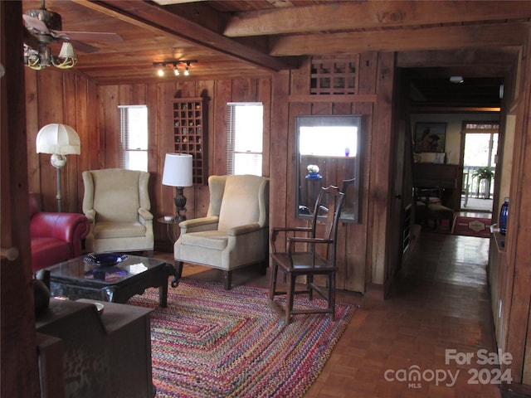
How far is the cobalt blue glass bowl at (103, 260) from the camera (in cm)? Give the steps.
Edge pixels: (84, 258), (126, 258)
Real size ≈ 33.1 cm
Size in pixels = 126 − 84 = 42 px
Focal length ≈ 450 px
Depth = focal length × real size ÷ size in pixels = 450 × 33.1 ÷ 42 = 354.6 cm
